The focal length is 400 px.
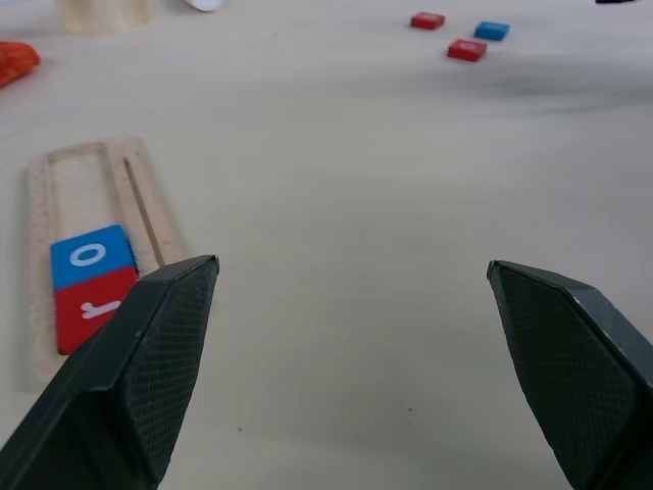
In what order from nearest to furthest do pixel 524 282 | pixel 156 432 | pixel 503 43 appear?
pixel 156 432
pixel 524 282
pixel 503 43

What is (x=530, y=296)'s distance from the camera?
8.4cm

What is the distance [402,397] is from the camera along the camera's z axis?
0.377 ft

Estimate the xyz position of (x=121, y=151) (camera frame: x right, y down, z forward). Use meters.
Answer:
(-0.132, -0.063, 0.260)

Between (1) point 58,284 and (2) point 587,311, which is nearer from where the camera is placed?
(2) point 587,311

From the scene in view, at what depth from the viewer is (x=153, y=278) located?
0.252ft

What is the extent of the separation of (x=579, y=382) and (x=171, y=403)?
0.234 ft

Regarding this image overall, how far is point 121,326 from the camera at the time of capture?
64mm

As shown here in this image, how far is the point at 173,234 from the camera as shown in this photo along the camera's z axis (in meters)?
0.20

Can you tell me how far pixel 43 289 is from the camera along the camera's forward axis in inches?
6.94

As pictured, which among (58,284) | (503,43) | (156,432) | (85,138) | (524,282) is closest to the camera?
(156,432)

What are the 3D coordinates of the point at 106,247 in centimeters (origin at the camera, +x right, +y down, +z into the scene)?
(-10.3, 0.0, 18.9)

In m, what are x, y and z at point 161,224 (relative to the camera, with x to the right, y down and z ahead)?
(-0.084, -0.012, 0.207)

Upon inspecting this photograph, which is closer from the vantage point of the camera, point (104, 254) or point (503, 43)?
point (104, 254)

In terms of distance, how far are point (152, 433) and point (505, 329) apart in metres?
0.08

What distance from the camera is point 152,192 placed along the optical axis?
0.748 feet

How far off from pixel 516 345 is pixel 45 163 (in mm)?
284

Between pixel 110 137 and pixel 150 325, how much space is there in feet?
0.85

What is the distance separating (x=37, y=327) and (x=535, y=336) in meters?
0.18

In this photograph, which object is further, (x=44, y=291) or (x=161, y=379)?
(x=44, y=291)

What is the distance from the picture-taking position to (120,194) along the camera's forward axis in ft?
0.75

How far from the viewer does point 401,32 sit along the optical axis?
0.45m
